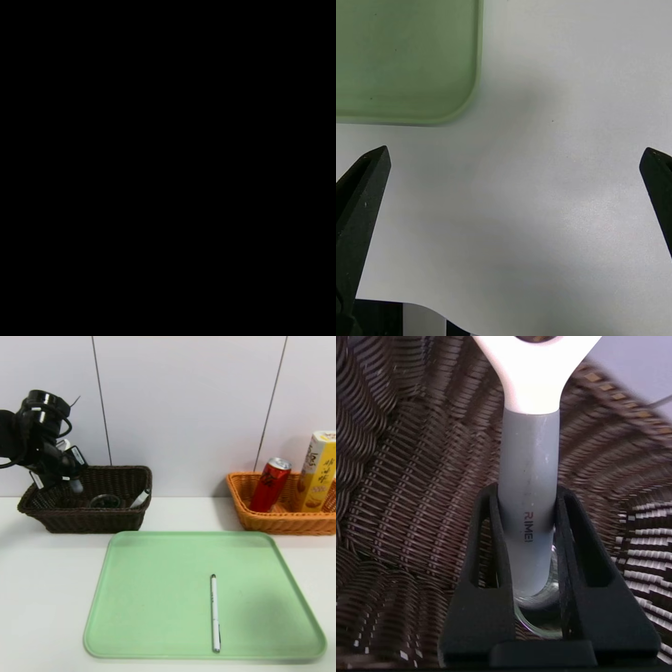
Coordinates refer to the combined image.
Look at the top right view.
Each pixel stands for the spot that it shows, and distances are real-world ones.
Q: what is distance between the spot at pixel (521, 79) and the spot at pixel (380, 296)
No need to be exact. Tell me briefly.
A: The distance is about 201 millimetres.
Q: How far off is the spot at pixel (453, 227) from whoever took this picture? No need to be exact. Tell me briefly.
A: It's about 248 millimetres away.
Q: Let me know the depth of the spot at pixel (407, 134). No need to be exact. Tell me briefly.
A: Around 241 millimetres.
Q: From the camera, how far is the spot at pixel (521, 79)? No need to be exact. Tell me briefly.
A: Maybe 237 millimetres.
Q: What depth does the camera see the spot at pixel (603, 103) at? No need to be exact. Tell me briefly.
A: It's roughly 238 millimetres from the lens.
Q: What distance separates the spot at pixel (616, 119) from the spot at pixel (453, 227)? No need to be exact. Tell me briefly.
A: About 142 millimetres, straight-line.
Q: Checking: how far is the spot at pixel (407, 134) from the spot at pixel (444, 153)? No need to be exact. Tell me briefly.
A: 30 millimetres or so.
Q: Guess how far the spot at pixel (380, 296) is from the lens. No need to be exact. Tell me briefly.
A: It's roughly 256 millimetres from the lens.
